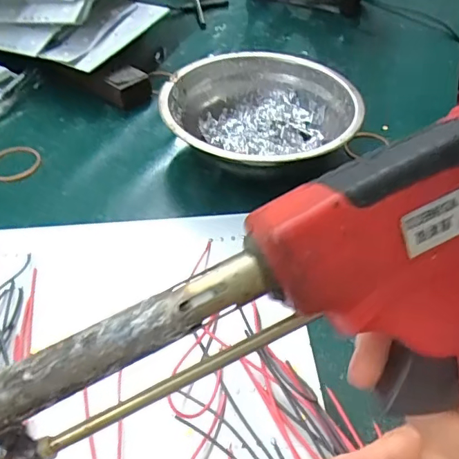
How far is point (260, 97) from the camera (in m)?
0.31
